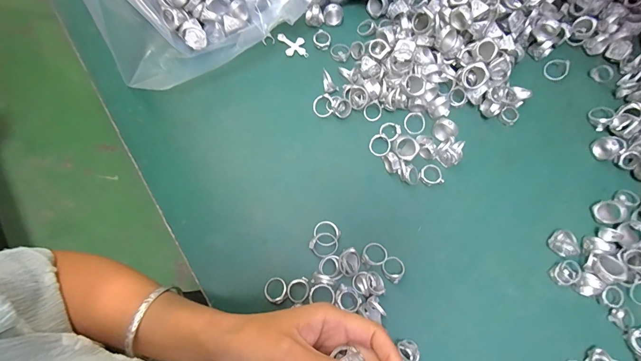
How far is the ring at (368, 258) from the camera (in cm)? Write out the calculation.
Edges: (361, 254), (388, 254)
Physical size ≈ 2.6 cm
Apparent size = 388 - 361 = 27 px
Focal length ≈ 330 px
Distance from the camera = focal length × physical size / apparent size = 330 × 2.6 / 27 = 31.8 cm
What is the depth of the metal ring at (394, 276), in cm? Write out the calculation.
Edges: (383, 261), (402, 278)
Physical size ≈ 2.5 cm
Apparent size = √((402 - 383)² + (278 - 261)²) = 25 px
Distance from the camera = focal length × physical size / apparent size = 330 × 2.5 / 25 = 33.0 cm
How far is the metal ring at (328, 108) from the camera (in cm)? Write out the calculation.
Edges: (324, 93), (324, 117)
Physical size ≈ 2.7 cm
Apparent size = 117 - 93 = 24 px
Distance from the camera = focal length × physical size / apparent size = 330 × 2.7 / 24 = 37.1 cm
